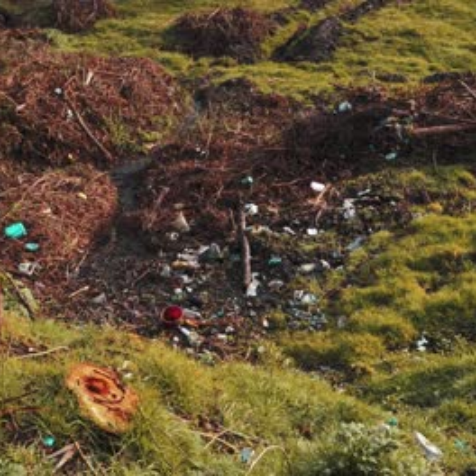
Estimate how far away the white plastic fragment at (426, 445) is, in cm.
452.0
